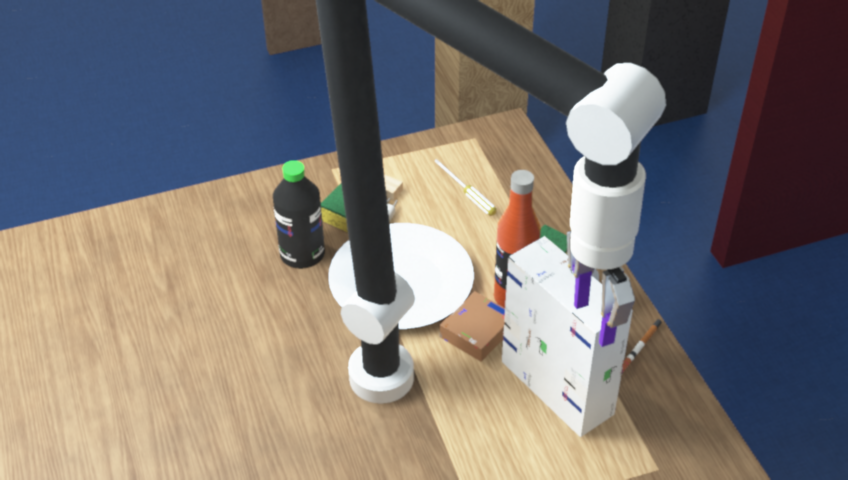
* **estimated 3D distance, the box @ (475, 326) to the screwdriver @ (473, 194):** 28 centimeters.
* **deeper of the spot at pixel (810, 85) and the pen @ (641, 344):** The spot at pixel (810, 85).
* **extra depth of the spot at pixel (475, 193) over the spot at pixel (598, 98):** 80 centimeters.
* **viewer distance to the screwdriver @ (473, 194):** 190 centimeters.
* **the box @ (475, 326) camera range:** 169 centimeters.
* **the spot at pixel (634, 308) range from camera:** 175 centimeters.
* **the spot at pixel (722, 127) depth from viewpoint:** 346 centimeters.
